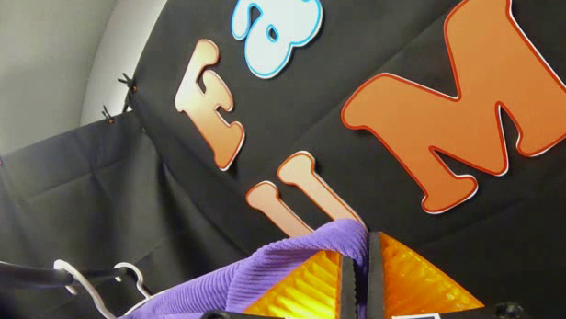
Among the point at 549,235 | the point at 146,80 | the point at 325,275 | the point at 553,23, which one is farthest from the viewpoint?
the point at 146,80

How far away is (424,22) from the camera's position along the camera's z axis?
405 mm

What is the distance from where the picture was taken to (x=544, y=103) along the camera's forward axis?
33.2cm

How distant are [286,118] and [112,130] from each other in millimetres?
816

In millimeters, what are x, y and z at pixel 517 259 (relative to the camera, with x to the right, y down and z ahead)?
(490, 291, 471)

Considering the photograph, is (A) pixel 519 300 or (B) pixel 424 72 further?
(A) pixel 519 300

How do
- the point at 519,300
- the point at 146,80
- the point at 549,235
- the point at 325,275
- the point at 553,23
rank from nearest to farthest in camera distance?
the point at 325,275, the point at 553,23, the point at 549,235, the point at 519,300, the point at 146,80

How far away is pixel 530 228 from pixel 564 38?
42.9cm

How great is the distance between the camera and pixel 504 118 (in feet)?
1.264

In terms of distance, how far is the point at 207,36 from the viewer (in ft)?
2.529

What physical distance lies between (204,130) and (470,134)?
72.4cm

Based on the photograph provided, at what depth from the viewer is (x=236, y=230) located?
38.13 inches

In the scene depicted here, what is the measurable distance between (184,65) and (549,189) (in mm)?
1030

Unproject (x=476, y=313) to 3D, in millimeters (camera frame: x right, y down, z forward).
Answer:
(51, 56, 62)

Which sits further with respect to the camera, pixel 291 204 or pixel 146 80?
pixel 146 80

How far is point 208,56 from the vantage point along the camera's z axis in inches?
30.97

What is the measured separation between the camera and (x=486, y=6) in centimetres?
32.5

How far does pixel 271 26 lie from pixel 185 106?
1.426 feet

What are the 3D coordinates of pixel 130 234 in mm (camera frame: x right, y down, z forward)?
(-591, 341, 979)

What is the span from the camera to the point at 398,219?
58.7cm

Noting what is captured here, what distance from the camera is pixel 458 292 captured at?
0.270 feet

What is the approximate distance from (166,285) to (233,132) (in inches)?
28.58

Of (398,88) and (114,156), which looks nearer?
(398,88)
